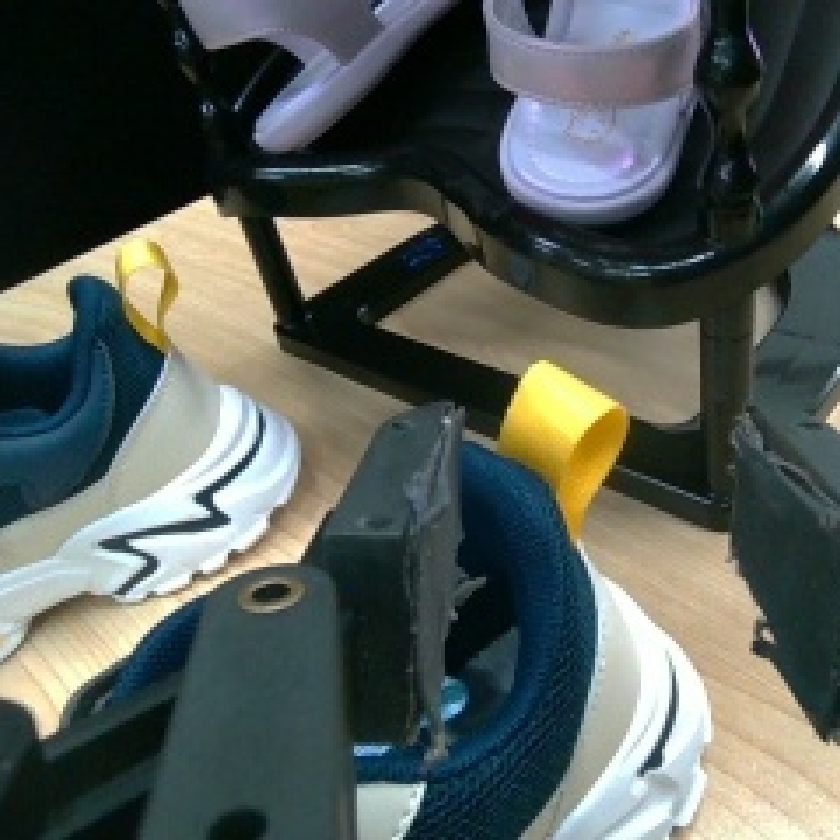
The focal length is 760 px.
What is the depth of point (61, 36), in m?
0.640
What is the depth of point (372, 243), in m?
0.489
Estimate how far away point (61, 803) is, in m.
0.057
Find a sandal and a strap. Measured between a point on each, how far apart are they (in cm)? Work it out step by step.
Sandal: at (600, 78), depth ≈ 18.4 cm
Strap: at (565, 428), depth ≈ 14.9 cm
Offset across the image ≈ 8.5 cm
Depth offset = 18.4 - 14.9 = 3.5 cm
Total distance = √(offset across the image² + depth offset²) = √(8.5² + 3.5²) = 9.2 cm
